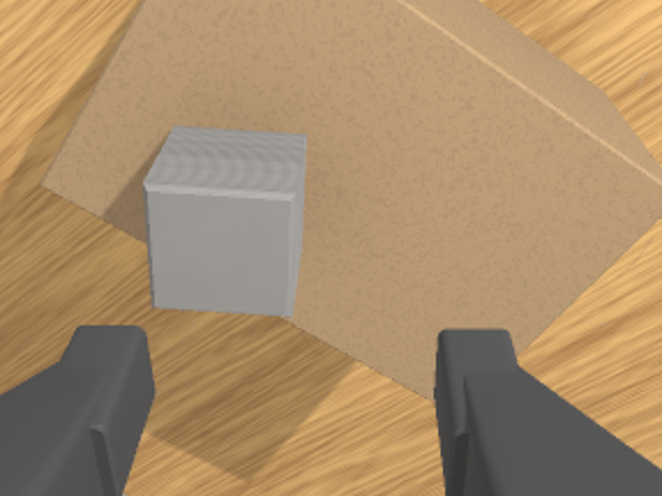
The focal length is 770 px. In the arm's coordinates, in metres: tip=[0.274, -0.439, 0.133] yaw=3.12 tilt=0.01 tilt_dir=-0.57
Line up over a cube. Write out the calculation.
Cube: pixel (227, 220)
Where the gripper would land: (320, 145)
Offset right in the picture ≈ -0.018 m
Offset up in the picture ≈ -0.002 m
Picture right, in the arm's axes = (cos(yaw), sin(yaw)) = (cos(3.12), sin(3.12)) = (-1.000, 0.022)
Picture up, in the arm's axes = (-sin(yaw), cos(yaw)) = (-0.022, -1.000)
Move = offset right * picture right + offset up * picture up = -0.018 * (-1.000, 0.022) + (-0.002) * (-0.022, -1.000) = (0.018, 0.002) m
Target = tip + move = (0.274, -0.439) + (0.018, 0.002) = (0.292, -0.437) m
Length of the move = sqrt(0.018^2 + 0.002^2) = 0.018 m
Lined up already (within 0.02 m)? 0.018 < 0.02, so yes
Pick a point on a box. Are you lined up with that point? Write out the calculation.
Box: pixel (384, 121)
Where the gripper would land: (320, 145)
Offset right in the picture ≈ 0.015 m
Offset up in the picture ≈ 0.006 m
Picture right, in the arm's axes = (cos(yaw), sin(yaw)) = (cos(3.12), sin(3.12)) = (-1.000, 0.022)
Picture up, in the arm's axes = (-sin(yaw), cos(yaw)) = (-0.022, -1.000)
Move = offset right * picture right + offset up * picture up = 0.015 * (-1.000, 0.022) + 0.006 * (-0.022, -1.000) = (-0.015, -0.006) m
Target = tip + move = (0.274, -0.439) + (-0.015, -0.006) = (0.259, -0.445) m
Length of the move = sqrt((-0.015)^2 + (-0.006)^2) = 0.016 m
Lined up (within 0.02 m)? 0.016 < 0.02, so yes
